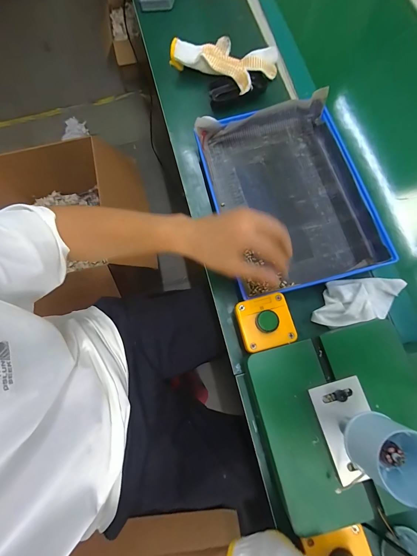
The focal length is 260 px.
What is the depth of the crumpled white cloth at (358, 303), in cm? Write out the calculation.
Opposite edges: (311, 320), (406, 283)
Physical span ≈ 15.4 cm
Span in pixels = √((406 - 311)² + (320 - 283)²) = 102 px
Distance from the camera = focal length · physical span / span in pixels = 260 · 15.4 / 102 = 39.3 cm
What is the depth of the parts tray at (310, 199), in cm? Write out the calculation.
Opposite edges: (255, 112), (325, 282)
Physical span ≈ 30.3 cm
Span in pixels = √((325 - 255)² + (282 - 112)²) = 184 px
Distance from the camera = focal length · physical span / span in pixels = 260 · 30.3 / 184 = 42.8 cm
